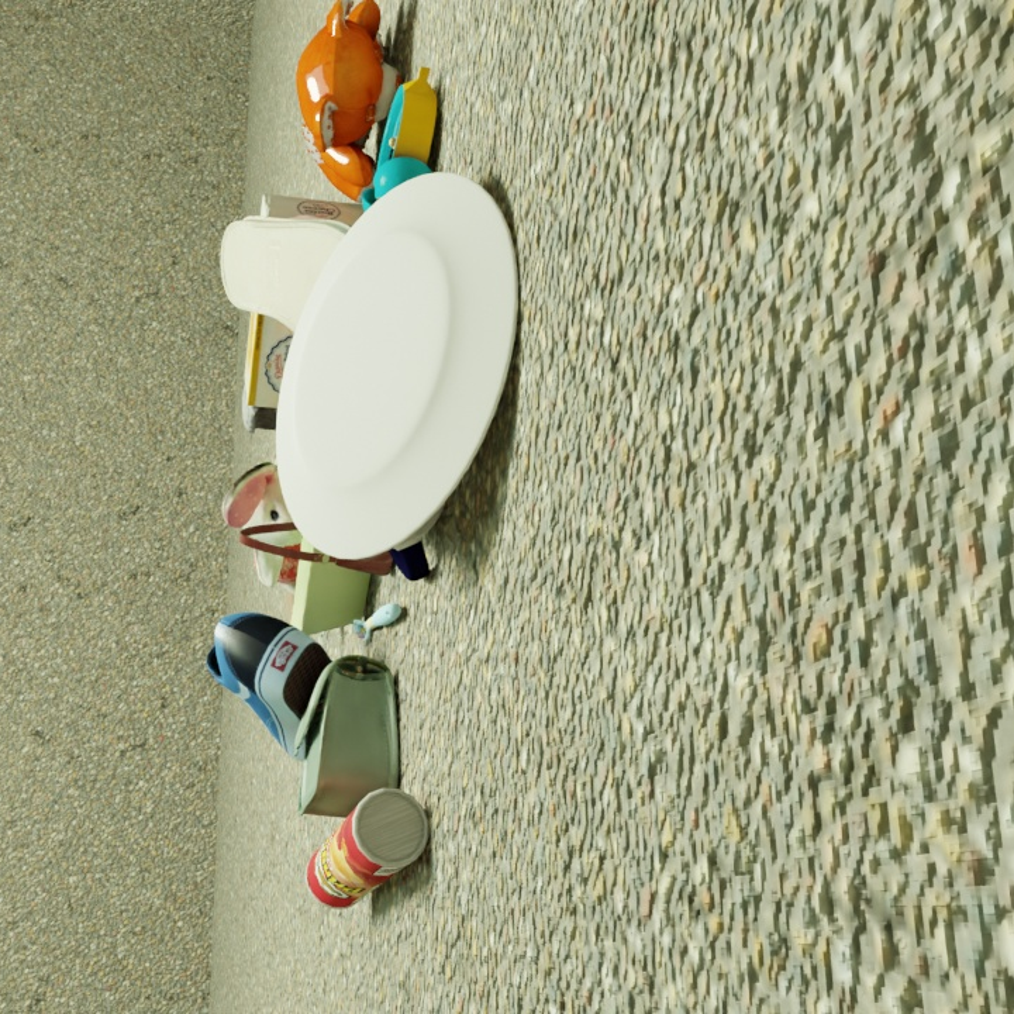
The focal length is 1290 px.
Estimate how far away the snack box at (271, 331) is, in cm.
125.8
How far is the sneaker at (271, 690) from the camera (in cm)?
111.0
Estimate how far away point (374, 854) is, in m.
0.894
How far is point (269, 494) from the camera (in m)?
1.303
